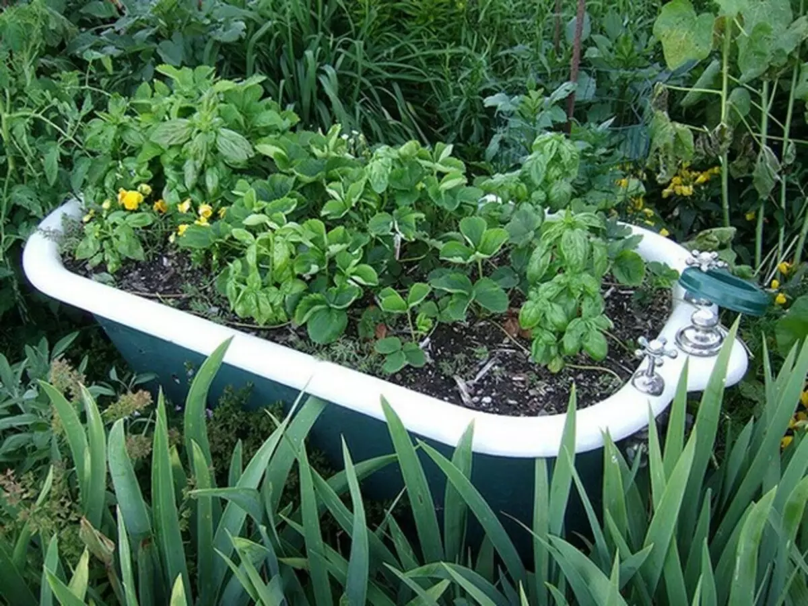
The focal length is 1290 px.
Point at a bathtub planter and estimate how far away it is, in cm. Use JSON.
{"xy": [363, 391], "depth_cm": 238.9}
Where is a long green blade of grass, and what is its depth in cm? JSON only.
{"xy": [166, 501], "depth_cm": 211.6}
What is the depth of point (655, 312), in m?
2.636
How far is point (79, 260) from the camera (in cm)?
278.8
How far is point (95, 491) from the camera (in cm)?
219.7
